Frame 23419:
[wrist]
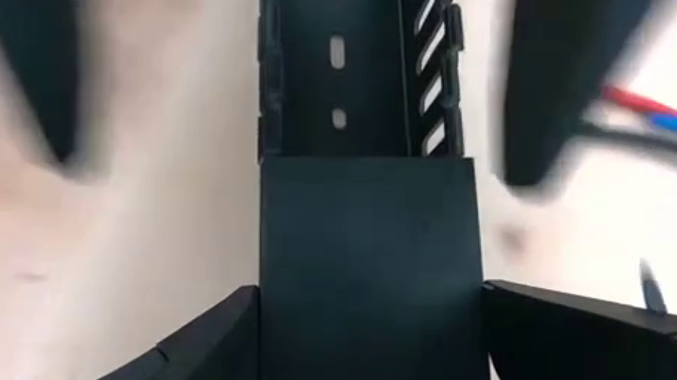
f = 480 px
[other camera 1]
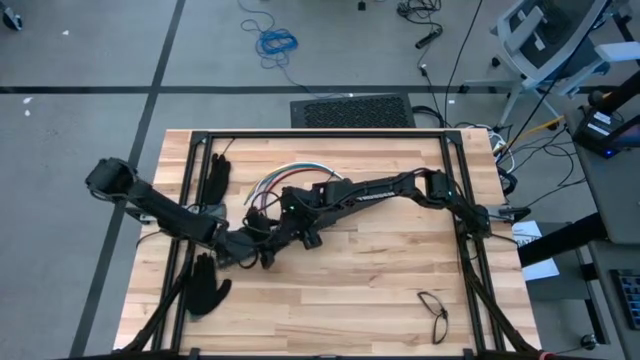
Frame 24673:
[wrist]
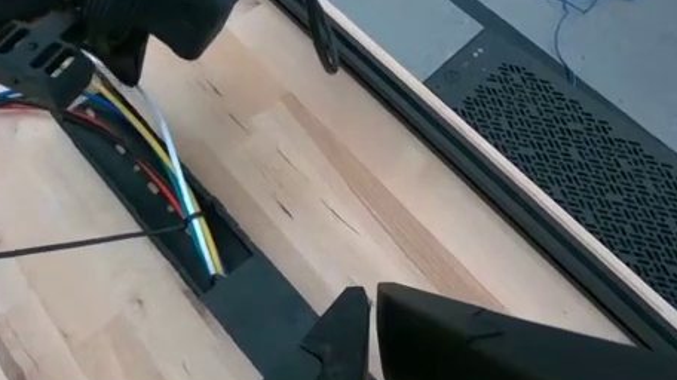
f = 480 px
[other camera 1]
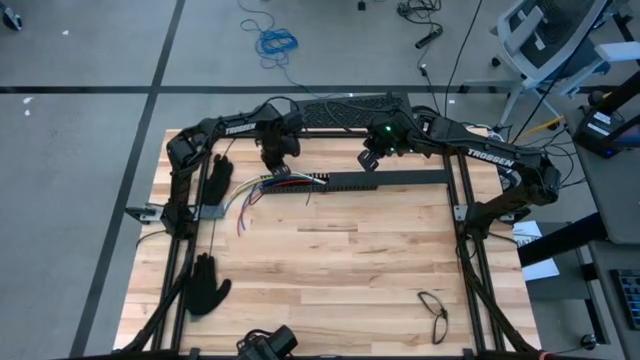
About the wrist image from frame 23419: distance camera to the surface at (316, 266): 10 centimetres
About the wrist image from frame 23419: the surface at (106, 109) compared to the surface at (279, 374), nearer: The surface at (279, 374)
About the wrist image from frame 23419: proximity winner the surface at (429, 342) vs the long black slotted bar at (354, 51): The surface at (429, 342)
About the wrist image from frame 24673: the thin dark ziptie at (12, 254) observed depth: 37 centimetres
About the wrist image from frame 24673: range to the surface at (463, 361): 7 centimetres
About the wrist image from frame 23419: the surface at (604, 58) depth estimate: 7 centimetres
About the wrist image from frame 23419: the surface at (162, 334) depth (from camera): 13 centimetres
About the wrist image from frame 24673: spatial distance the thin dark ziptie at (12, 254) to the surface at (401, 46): 134 centimetres
